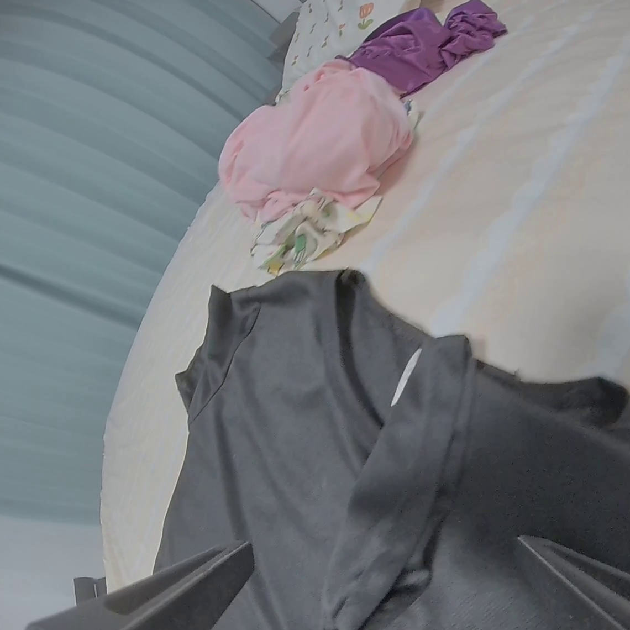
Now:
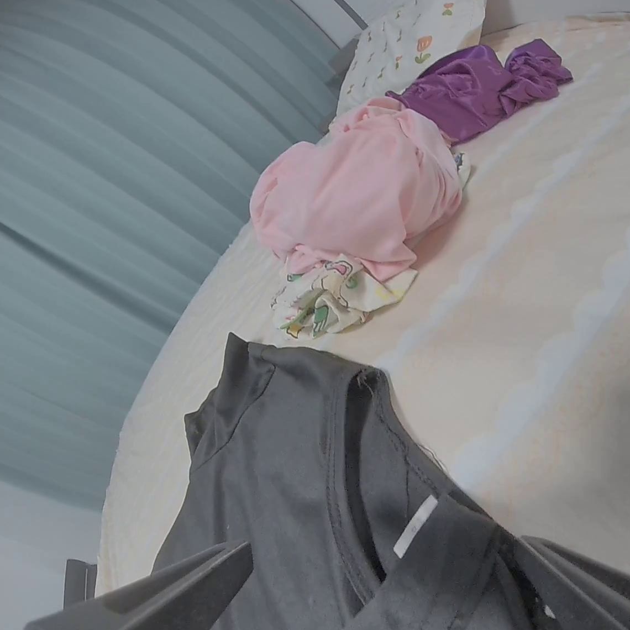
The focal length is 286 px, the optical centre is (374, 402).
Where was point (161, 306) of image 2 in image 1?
[125, 303]
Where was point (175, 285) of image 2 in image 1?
[136, 279]
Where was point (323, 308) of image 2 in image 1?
[302, 237]
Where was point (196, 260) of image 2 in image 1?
[154, 250]
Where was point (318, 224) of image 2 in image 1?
[291, 164]
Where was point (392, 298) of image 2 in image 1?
[362, 220]
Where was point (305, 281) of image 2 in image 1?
[281, 221]
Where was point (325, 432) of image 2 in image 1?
[319, 328]
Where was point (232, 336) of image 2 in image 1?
[214, 288]
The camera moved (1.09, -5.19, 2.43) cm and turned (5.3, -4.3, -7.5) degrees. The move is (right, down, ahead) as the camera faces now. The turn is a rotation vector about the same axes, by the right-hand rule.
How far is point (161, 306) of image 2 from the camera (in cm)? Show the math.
In image 1: (125, 303)
Lens distortion: too large to triangulate
Depth by eye ≈ 122.1 cm
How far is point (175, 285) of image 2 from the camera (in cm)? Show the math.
In image 1: (136, 279)
Lens distortion: too large to triangulate
Depth by eye ≈ 119.8 cm
